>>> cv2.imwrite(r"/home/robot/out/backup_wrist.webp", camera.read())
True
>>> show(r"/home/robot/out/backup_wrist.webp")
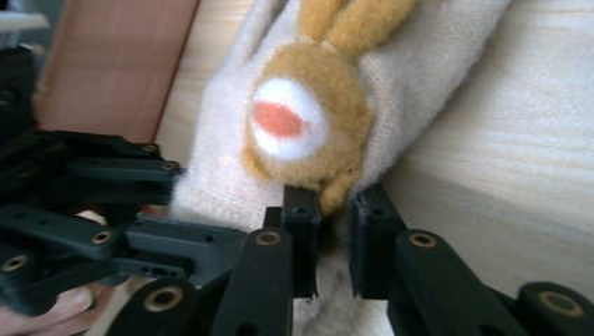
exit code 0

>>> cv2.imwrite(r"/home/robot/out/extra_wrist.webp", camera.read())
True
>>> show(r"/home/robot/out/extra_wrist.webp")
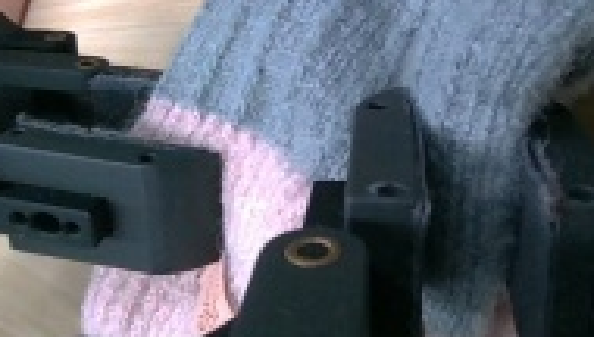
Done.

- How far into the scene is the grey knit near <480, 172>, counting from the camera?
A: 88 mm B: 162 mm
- A
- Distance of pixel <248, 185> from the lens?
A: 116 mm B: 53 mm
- A
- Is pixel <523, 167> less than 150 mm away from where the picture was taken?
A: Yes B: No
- A
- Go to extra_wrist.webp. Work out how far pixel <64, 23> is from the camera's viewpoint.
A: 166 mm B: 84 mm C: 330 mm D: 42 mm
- C
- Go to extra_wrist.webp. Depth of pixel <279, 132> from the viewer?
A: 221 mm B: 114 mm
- B
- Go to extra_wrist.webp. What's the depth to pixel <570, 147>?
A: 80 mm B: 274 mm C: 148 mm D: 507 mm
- A
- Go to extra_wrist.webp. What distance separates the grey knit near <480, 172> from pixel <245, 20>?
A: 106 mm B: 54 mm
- B
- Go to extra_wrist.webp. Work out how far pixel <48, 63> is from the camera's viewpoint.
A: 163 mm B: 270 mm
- A
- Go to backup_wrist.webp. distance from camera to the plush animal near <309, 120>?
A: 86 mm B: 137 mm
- A
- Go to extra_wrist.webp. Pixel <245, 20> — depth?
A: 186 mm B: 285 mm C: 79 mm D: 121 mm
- D
